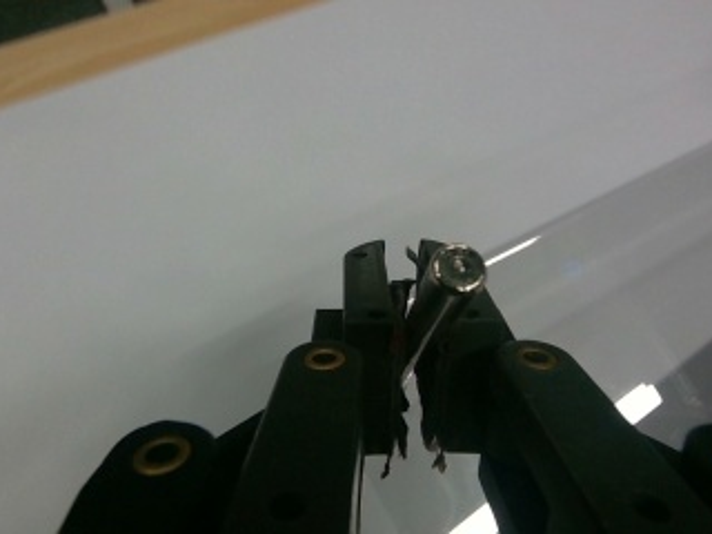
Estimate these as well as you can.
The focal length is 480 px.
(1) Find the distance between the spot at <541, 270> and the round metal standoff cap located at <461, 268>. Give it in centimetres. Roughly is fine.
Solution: 11
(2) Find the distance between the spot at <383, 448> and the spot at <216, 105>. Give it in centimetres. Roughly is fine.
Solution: 18
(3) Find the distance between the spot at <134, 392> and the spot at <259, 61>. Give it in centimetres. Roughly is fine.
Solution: 16
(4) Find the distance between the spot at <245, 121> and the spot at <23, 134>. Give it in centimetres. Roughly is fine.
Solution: 9
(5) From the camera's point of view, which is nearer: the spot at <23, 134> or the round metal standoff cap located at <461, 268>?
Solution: round metal standoff cap located at <461, 268>
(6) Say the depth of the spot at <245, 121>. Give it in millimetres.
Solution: 209
